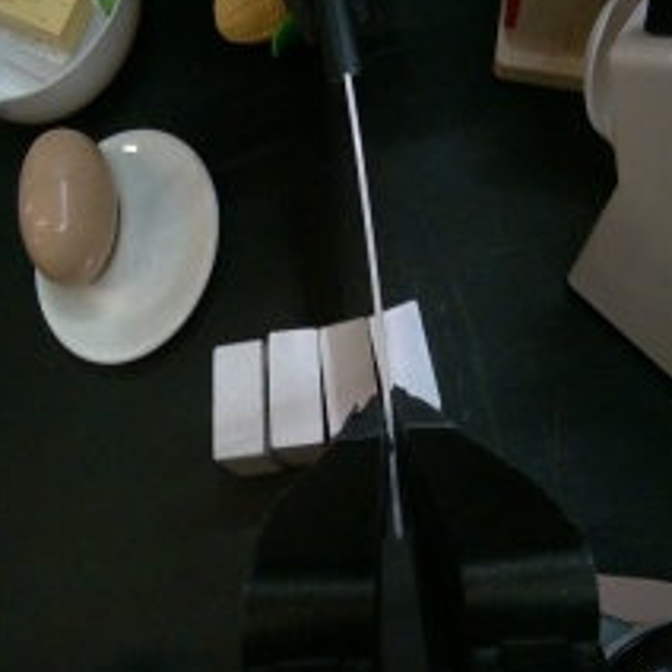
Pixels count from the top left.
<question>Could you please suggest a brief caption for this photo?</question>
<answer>Gripper holding a blade over white blocks</answer>
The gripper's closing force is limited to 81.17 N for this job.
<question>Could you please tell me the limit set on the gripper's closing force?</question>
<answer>The gripper's closing force is limited to 81.17 N.</answer>
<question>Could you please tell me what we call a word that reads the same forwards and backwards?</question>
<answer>A palindrome</answer>
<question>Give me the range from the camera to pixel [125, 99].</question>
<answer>32.5 centimetres</answer>
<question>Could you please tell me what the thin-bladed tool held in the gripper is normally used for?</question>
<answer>Cutting or slicing food</answer>
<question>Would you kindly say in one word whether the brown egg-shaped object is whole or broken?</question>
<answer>Whole</answer>
